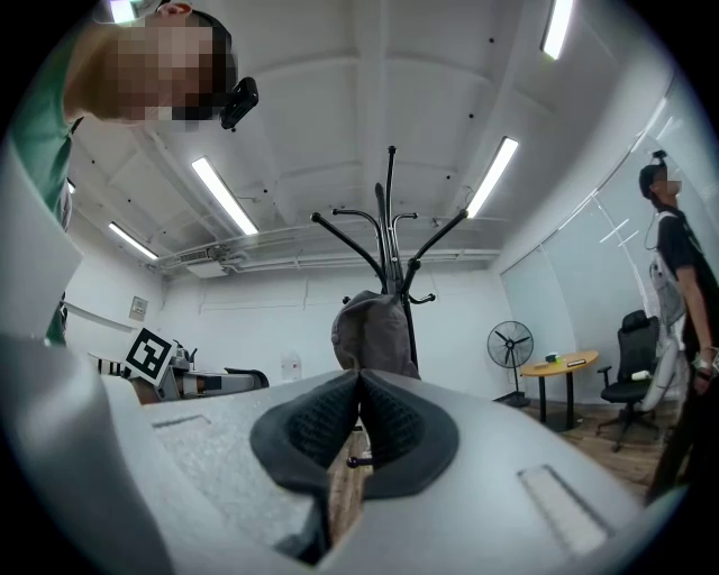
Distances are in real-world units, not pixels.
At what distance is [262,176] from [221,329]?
9.938ft

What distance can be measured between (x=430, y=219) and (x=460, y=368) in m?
2.52

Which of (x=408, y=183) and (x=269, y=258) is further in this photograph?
(x=269, y=258)

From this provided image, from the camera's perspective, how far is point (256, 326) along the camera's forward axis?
2891 millimetres

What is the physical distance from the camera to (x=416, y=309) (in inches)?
117.12

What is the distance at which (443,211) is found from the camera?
3.27m

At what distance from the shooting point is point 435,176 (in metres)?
2.54

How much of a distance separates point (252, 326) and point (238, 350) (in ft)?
1.81

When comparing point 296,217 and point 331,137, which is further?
point 296,217

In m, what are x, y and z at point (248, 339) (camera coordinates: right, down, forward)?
(-2.135, 1.016, 2.789)

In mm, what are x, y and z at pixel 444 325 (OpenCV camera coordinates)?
(1486, 701, 2829)

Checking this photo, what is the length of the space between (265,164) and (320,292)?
236.0 cm

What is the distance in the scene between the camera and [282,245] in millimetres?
3228

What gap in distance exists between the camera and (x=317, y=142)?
1931mm

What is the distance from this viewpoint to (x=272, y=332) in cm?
284.1

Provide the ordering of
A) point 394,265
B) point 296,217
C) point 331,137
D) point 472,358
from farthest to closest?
point 296,217 > point 472,358 > point 331,137 > point 394,265

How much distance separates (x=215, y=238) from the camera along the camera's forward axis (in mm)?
2924

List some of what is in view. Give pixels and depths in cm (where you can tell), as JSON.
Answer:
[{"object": "cap", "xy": [370, 331]}, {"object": "rack", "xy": [391, 224], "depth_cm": 44.2}]
